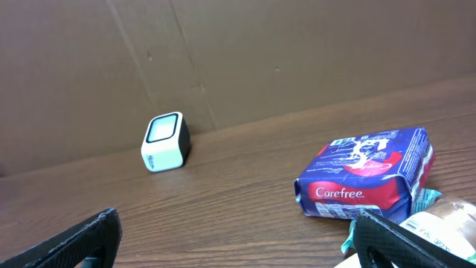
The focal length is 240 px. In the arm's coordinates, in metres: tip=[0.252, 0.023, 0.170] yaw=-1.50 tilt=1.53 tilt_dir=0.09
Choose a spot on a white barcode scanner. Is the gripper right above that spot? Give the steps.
White barcode scanner: at (166, 144)
Going straight down, the gripper lands: below the image
Gap right in the image ≈ -0.198 m
Gap up in the image ≈ 0.380 m
Image right, in the arm's axes = (cos(yaw), sin(yaw)) = (cos(-1.50), sin(-1.50)) = (0.071, -0.997)
Image up, in the arm's axes = (-sin(yaw), cos(yaw)) = (0.997, 0.071)
Move = gap right × image right + gap up × image up = -0.198 × (0.071, -0.997) + 0.380 × (0.997, 0.071) = (0.365, 0.224) m
Goal = tip + move = (0.252, 0.023) + (0.365, 0.224) = (0.617, 0.247) m
Distance to move = √(0.365² + 0.224²) = 0.428 m
Lined up (within 0.02 m)? 0.428 ≥ 0.02, so no
